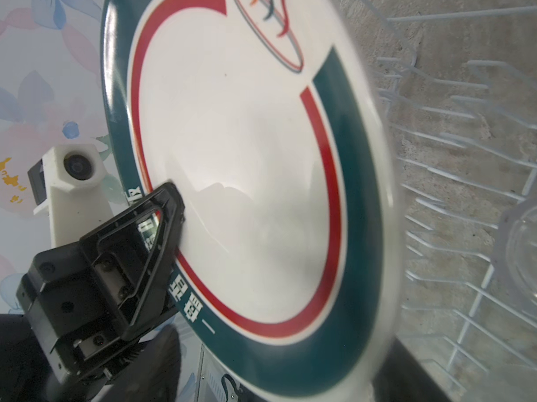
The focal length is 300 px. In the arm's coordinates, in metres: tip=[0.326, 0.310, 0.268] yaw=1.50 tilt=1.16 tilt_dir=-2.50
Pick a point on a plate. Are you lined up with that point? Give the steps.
Plate: at (241, 107)
Going straight down, the gripper lands at: (309, 335)
Offset right in the image: about -0.001 m
Offset up in the image: about 0.073 m
Image right, in the arm's axes = (cos(yaw), sin(yaw)) = (cos(1.50), sin(1.50)) = (0.071, 0.997)
Image up, in the arm's axes = (-sin(yaw), cos(yaw)) = (-0.997, 0.071)
Move = offset right * image right + offset up * image up = -0.001 * (0.071, 0.997) + 0.073 * (-0.997, 0.071) = (-0.073, 0.004) m
Target = tip + move = (0.326, 0.310) + (-0.073, 0.004) = (0.253, 0.314) m
Length of the move = sqrt((-0.073)^2 + 0.004^2) = 0.073 m
Lined up (within 0.02 m)? 0.073 >= 0.02, so no
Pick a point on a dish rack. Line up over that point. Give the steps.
Dish rack: at (484, 153)
Going straight down, the gripper lands at: (309, 335)
Offset right in the image: about -0.015 m (as if seen from straight overhead; perspective puts the point's pixel right of the landing spot)
Offset up in the image: about 0.114 m
Image right, in the arm's axes = (cos(yaw), sin(yaw)) = (cos(1.50), sin(1.50)) = (0.071, 0.997)
Image up, in the arm's axes = (-sin(yaw), cos(yaw)) = (-0.997, 0.071)
Move = offset right * image right + offset up * image up = -0.015 * (0.071, 0.997) + 0.114 * (-0.997, 0.071) = (-0.115, -0.007) m
Target = tip + move = (0.326, 0.310) + (-0.115, -0.007) = (0.211, 0.303) m
Length of the move = sqrt((-0.115)^2 + (-0.007)^2) = 0.115 m
Lined up already (within 0.02 m)? 0.115 >= 0.02, so no
